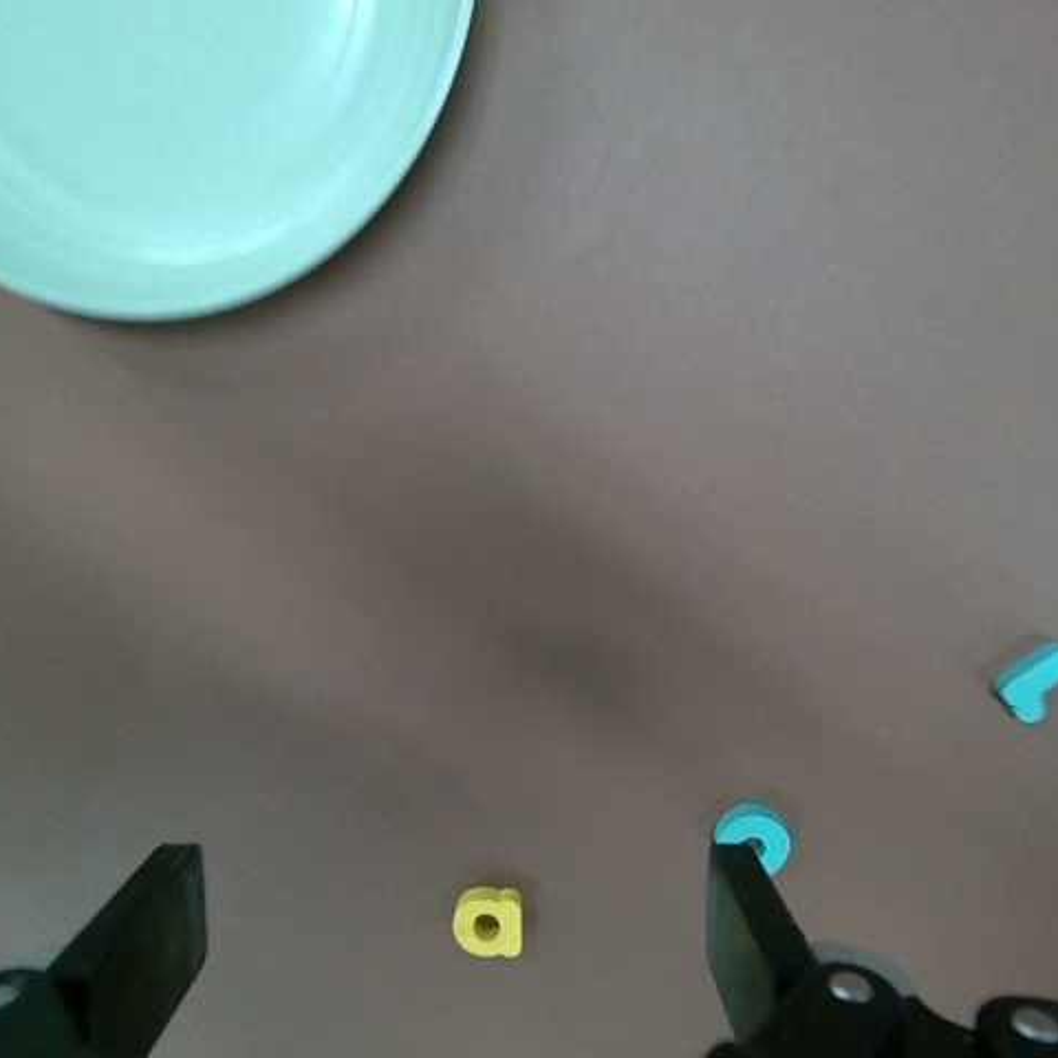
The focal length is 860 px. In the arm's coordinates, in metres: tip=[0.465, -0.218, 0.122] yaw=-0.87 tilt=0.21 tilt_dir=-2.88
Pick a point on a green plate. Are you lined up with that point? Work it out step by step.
Green plate: pixel (124, 159)
Spot straight below the gripper: (514, 619)
Offset right in the image ≈ -0.112 m
Offset up in the image ≈ 0.145 m
Image right, in the arm's axes = (cos(yaw), sin(yaw)) = (cos(-0.87), sin(-0.87)) = (0.645, -0.764)
Image up, in the arm's axes = (-sin(yaw), cos(yaw)) = (0.764, 0.645)
Move = offset right × image right + offset up × image up = -0.112 × (0.645, -0.764) + 0.145 × (0.764, 0.645) = (0.039, 0.179) m
New position = tip + move = (0.465, -0.218) + (0.039, 0.179) = (0.504, -0.039) m
Distance to move = √(0.039² + 0.179²) = 0.183 m
Lined up (within 0.02 m)? 0.183 ≥ 0.02, so no
